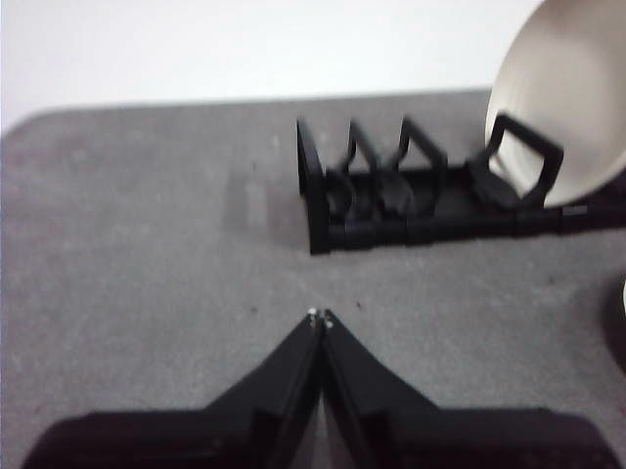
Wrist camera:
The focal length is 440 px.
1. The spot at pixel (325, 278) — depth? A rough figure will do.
The camera is 34 cm from the spot at pixel (325, 278).
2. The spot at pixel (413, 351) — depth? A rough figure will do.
The camera is 28 cm from the spot at pixel (413, 351).
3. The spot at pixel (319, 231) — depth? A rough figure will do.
The camera is 36 cm from the spot at pixel (319, 231).
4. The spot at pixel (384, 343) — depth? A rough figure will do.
The camera is 28 cm from the spot at pixel (384, 343).
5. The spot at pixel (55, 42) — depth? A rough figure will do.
The camera is 64 cm from the spot at pixel (55, 42).
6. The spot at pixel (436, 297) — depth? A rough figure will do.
The camera is 32 cm from the spot at pixel (436, 297).
